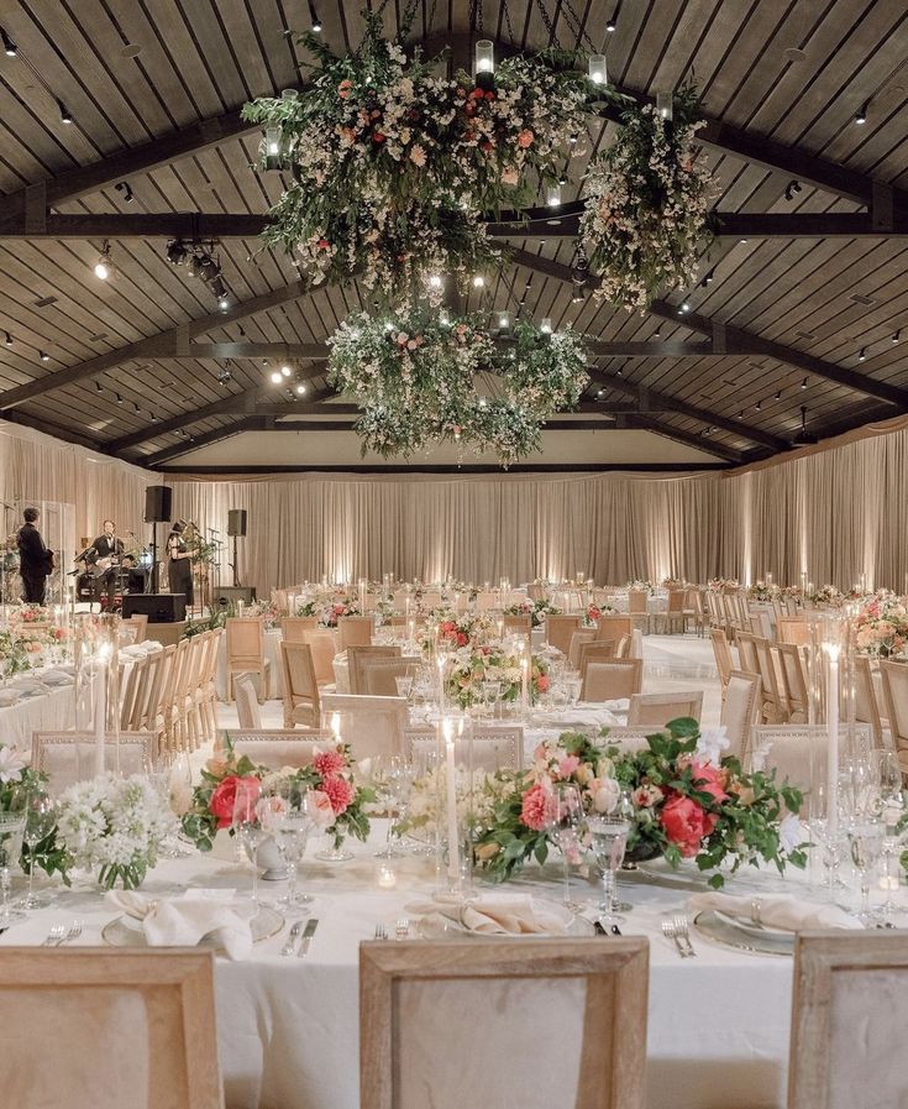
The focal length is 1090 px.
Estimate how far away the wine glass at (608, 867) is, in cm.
233.2
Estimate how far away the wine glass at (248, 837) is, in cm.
246.9
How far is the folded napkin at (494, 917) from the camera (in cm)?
215.6
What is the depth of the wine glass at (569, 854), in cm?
244.9
